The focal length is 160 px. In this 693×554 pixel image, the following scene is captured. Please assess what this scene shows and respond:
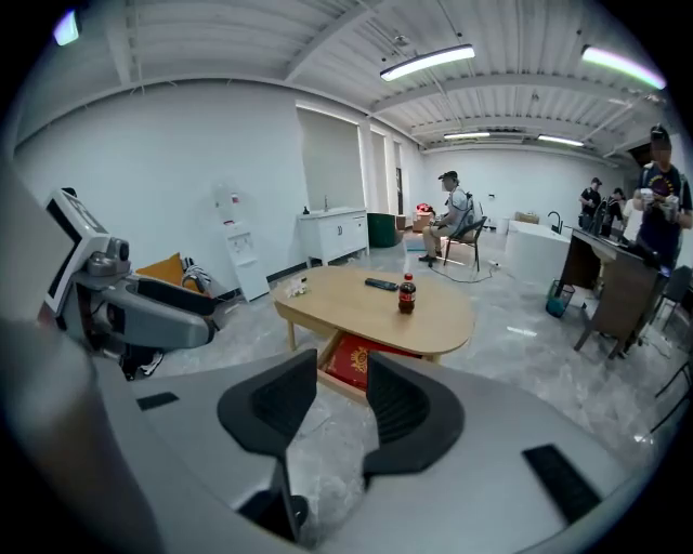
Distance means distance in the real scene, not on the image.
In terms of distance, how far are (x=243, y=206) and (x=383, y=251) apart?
2275 millimetres

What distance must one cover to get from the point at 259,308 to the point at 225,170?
5.303 ft

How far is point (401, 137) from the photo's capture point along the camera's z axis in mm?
3703

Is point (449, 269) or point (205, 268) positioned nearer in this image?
point (205, 268)

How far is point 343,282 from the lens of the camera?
0.92 metres

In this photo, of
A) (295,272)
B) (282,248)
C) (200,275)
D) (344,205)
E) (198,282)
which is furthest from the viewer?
(344,205)

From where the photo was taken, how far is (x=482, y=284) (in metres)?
1.50

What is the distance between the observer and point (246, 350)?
1.06m

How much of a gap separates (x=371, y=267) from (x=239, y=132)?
2444mm

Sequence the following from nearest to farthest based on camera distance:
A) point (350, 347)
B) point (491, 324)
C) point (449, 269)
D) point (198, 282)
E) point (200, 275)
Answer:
point (350, 347), point (491, 324), point (198, 282), point (200, 275), point (449, 269)

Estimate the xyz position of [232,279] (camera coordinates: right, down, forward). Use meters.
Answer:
(-1.373, 0.098, 1.804)

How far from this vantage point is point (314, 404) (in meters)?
0.70

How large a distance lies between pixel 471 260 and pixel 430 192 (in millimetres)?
3710

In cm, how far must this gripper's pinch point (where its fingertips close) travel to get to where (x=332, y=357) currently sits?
50.1

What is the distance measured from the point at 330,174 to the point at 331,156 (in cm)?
35.1

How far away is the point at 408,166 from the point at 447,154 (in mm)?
1417

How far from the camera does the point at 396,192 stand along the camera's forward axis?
405.1 cm

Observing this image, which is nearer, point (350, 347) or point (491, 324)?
point (350, 347)

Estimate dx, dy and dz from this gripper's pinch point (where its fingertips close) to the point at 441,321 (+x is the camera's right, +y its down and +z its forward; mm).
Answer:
(368, 132, 433)

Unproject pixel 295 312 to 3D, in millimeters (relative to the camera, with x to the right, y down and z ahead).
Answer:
(-231, 193, 755)

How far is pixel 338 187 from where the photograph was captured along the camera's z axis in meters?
2.78

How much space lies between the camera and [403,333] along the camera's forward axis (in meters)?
0.52

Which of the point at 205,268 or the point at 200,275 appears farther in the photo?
the point at 205,268

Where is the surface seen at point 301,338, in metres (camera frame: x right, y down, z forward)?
(-0.312, 0.497, 1.158)

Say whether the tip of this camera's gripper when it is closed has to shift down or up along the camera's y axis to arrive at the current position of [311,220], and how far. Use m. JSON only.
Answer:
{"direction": "up", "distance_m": 0.717}

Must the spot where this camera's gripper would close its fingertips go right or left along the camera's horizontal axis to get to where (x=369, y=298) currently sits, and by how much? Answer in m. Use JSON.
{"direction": "right", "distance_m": 0.130}

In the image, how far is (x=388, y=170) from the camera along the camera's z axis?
3776mm
